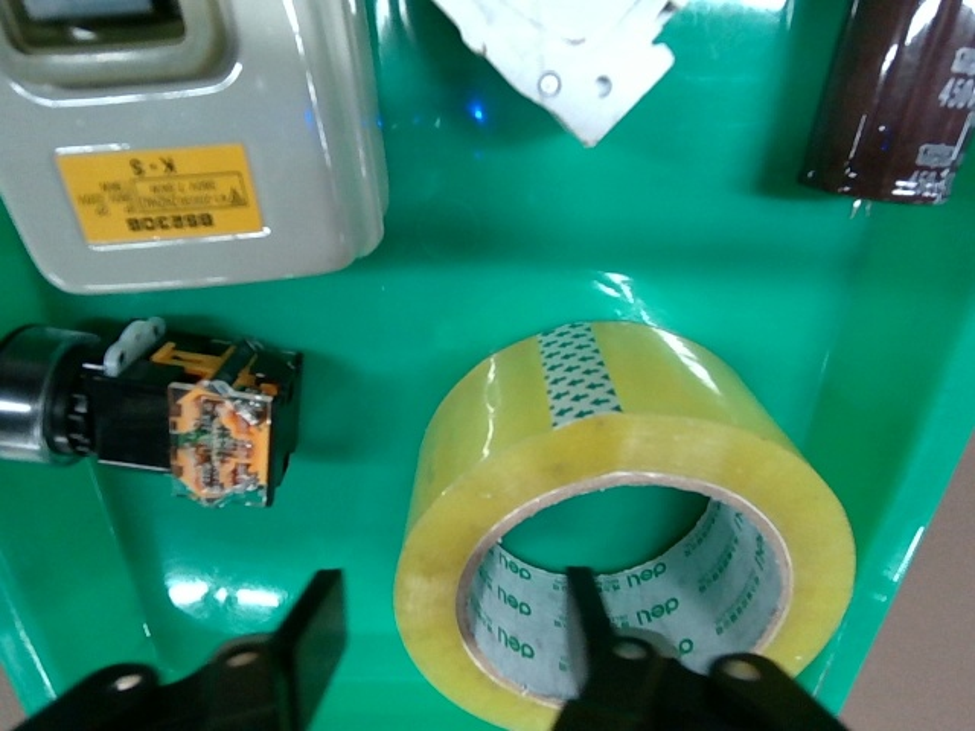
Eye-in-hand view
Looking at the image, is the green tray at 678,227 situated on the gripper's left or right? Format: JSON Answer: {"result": "right"}
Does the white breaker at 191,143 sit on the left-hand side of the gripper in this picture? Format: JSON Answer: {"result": true}
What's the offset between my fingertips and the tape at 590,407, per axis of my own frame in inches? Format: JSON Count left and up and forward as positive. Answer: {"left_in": -1.2, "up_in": 2.3, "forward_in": -1.4}
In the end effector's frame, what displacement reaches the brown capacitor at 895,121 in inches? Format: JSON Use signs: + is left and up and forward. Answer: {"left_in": -3.5, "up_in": 4.6, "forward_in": -1.5}
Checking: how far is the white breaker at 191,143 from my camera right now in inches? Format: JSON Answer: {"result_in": 3.6}
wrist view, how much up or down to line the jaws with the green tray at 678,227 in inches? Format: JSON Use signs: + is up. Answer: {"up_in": 3.9}
